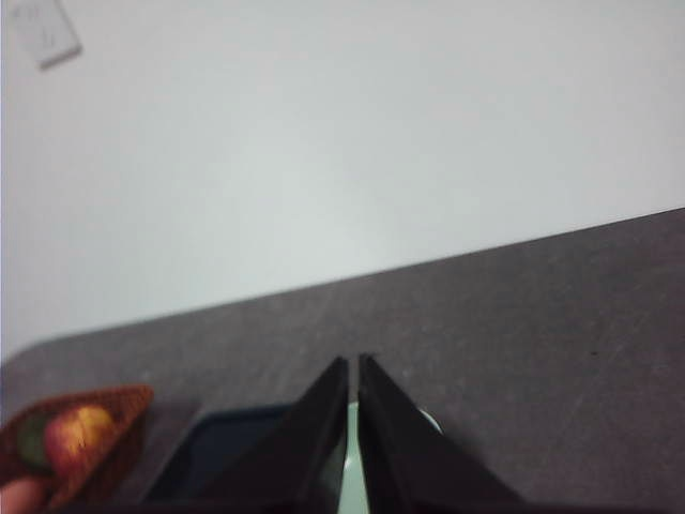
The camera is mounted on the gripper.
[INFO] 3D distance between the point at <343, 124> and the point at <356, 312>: 27 cm
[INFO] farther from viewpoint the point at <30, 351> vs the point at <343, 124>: the point at <30, 351>
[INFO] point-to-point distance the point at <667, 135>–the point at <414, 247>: 37 cm
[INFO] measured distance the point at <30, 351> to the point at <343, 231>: 69 cm
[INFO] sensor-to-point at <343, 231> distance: 78 cm
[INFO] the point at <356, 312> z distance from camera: 70 cm
